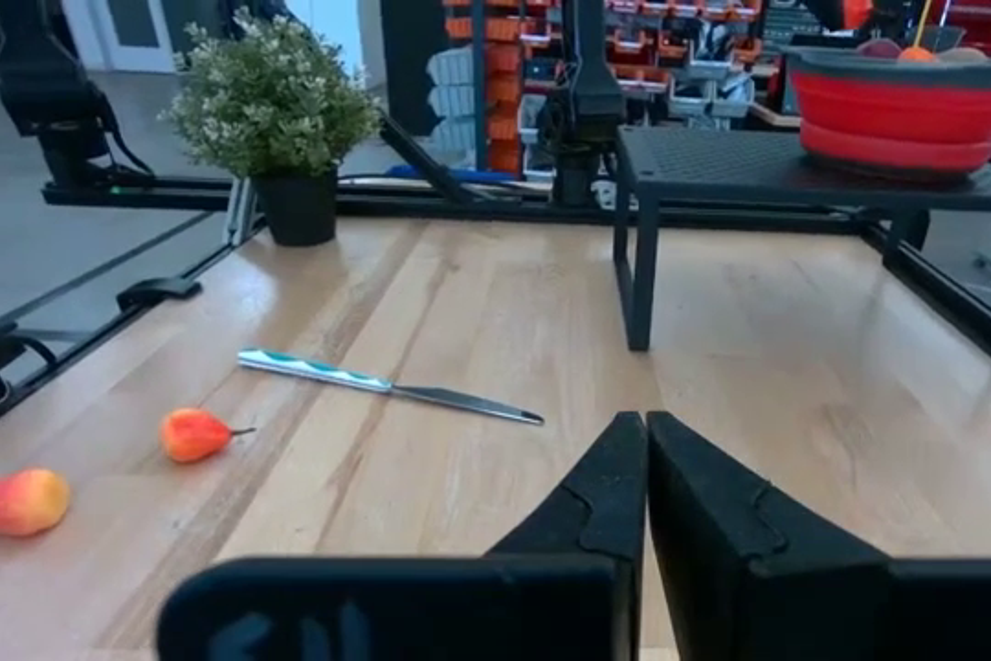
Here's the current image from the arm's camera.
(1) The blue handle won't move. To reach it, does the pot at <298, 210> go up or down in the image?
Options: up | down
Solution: down
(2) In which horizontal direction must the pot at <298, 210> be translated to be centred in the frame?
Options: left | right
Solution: right
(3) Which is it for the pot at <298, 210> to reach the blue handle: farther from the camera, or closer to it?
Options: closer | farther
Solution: closer
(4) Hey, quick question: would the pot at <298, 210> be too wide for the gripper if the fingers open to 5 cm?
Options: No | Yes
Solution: Yes
